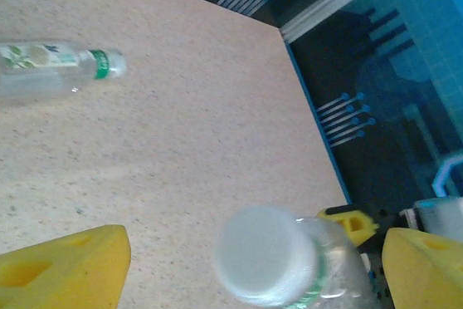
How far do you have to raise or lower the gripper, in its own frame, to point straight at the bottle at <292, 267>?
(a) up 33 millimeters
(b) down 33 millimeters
(b) down 33 millimeters
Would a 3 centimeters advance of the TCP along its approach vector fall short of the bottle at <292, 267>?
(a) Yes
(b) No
(b) No
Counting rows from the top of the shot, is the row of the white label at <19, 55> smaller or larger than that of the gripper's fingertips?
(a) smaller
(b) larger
(a) smaller
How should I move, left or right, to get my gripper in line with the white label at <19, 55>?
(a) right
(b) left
(b) left
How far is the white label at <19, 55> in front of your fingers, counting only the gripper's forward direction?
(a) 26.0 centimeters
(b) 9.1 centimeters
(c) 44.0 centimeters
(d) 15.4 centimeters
(a) 26.0 centimeters
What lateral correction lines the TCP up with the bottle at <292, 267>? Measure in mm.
Right 15 millimeters.
